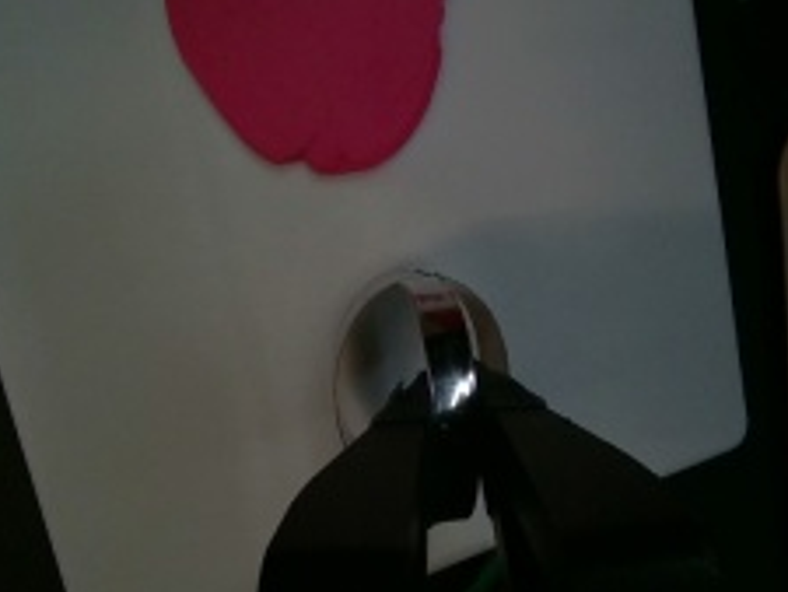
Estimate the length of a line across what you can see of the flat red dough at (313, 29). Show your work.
True span ~ 9.3 cm
Endpoints: (173, 29), (439, 29)
Apparent span = 439 - 173 = 266 px
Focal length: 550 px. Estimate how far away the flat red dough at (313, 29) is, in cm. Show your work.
Depth = focal length * true span / apparent span = 550 * 9.3 / 266 = 19.2 cm
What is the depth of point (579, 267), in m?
0.21
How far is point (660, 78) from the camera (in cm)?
21.1
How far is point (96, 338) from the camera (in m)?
0.19
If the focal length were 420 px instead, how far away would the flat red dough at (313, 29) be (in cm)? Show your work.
Depth = focal length * true span / apparent span = 420 * 9.3 / 266 = 14.7 cm
